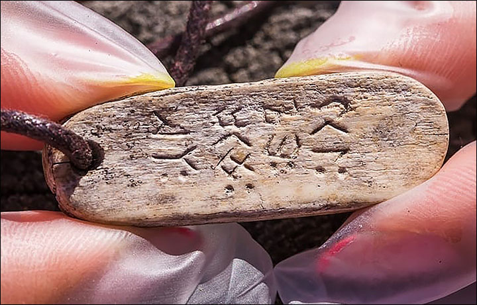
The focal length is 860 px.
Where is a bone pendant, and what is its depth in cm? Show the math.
Position in the image: (252, 151)
Opposite edges: (46, 174), (447, 128)
Apparent span = √((447 - 46)² + (174 - 128)²) = 404 px
Real span ≈ 5.1 cm
Depth = focal length × real span / apparent span = 860 × 5.1 / 404 = 10.9 cm
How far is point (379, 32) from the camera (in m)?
0.125
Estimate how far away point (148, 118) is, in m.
0.108
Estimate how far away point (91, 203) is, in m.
0.108
